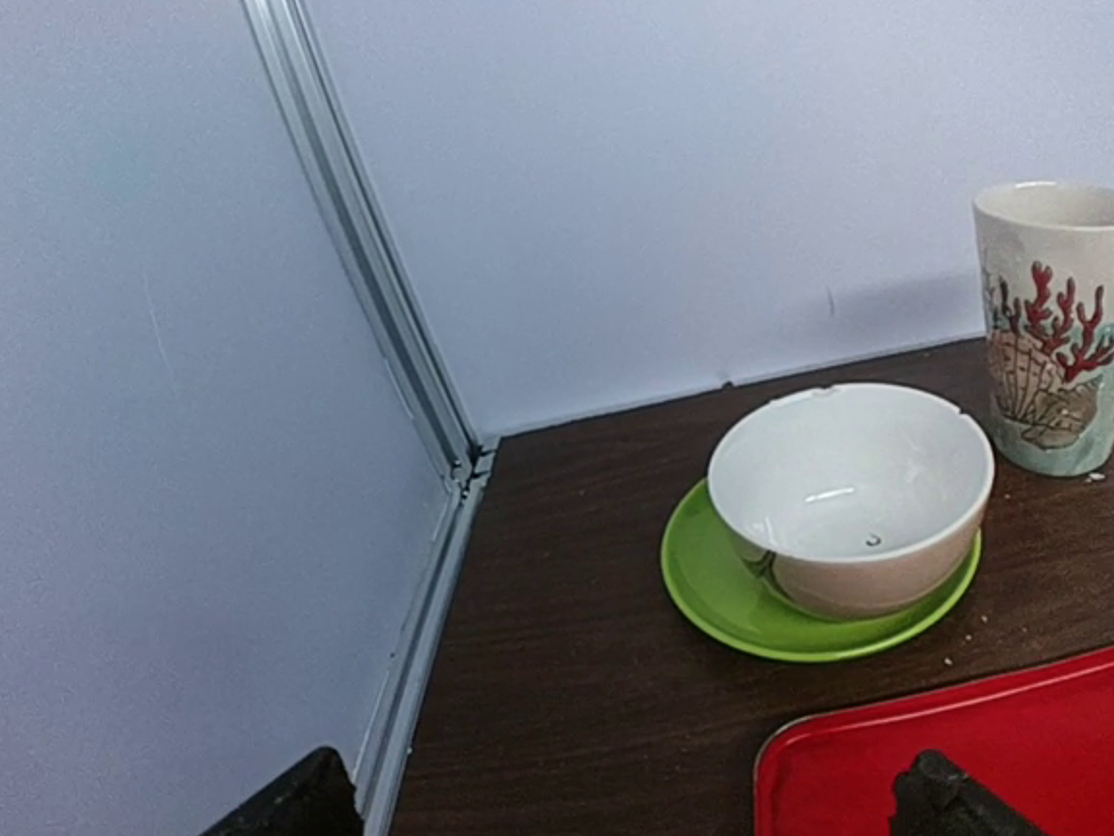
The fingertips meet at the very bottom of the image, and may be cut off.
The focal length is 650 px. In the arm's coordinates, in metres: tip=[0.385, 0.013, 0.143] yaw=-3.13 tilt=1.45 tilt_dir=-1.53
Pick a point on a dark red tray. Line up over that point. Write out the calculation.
Dark red tray: pixel (1097, 744)
Spot straight below the gripper: below the image
Error right in the image ~ 0.146 m
Error up in the image ~ 0.047 m
Image right, in the arm's axes = (cos(yaw), sin(yaw)) = (cos(-3.13), sin(-3.13)) = (-1.000, -0.012)
Image up, in the arm's axes = (-sin(yaw), cos(yaw)) = (0.012, -1.000)
Move = error right * image right + error up * image up = 0.146 * (-1.000, -0.012) + 0.047 * (0.012, -1.000) = (-0.145, -0.049) m
Target = tip + move = (0.385, 0.013) + (-0.145, -0.049) = (0.240, -0.036) m
Distance to move = sqrt((-0.145)**2 + (-0.049)**2) = 0.153 m
Lined up before the move (within 0.02 m)? 0.153 >= 0.02, so no
